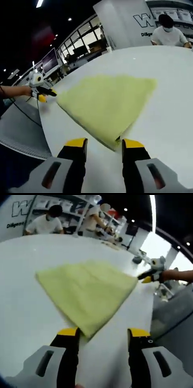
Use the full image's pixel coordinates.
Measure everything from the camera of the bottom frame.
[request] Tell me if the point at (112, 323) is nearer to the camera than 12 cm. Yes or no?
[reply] No.
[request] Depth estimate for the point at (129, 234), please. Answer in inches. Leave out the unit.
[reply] 67.3
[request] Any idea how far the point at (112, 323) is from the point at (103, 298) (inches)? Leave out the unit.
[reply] 2.8
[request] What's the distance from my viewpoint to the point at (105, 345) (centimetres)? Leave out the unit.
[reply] 13.0
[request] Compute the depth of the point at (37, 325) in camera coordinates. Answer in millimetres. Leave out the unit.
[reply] 113
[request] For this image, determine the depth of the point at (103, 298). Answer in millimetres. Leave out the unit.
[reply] 224
